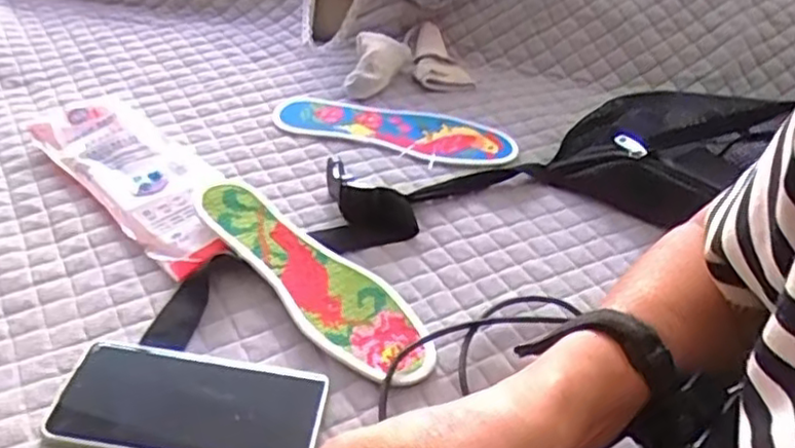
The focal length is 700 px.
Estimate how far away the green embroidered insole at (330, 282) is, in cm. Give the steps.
Endpoints: (195, 197), (430, 373)
True size: about 22.5 cm
Size in pixels = sqrt((430 - 195)^2 + (373 - 197)^2) = 294 px
Depth = focal length * true size / size in pixels = 700 * 22.5 / 294 = 53.6 cm
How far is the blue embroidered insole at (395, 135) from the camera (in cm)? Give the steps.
Endpoints: (271, 116), (518, 151)
True size: about 25.6 cm
Size in pixels = sqrt((518 - 271)^2 + (151 - 116)^2) = 249 px
Depth = focal length * true size / size in pixels = 700 * 25.6 / 249 = 72.0 cm
